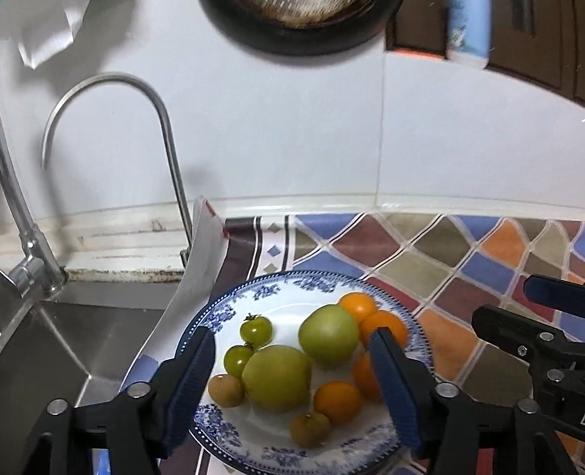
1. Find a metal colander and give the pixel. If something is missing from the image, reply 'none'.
none
2. At which pixel can you see a blue-and-white plate, and how far away, in cm? If something is missing from the image, reply 'none'.
<295, 472>, 14.7 cm
3. What's the distance from my viewpoint to pixel <246, 456>? (Unit: cm)
15.6 cm
4. Depth-wise, which is further back, pixel <104, 97> or pixel <173, 329>?
pixel <104, 97>
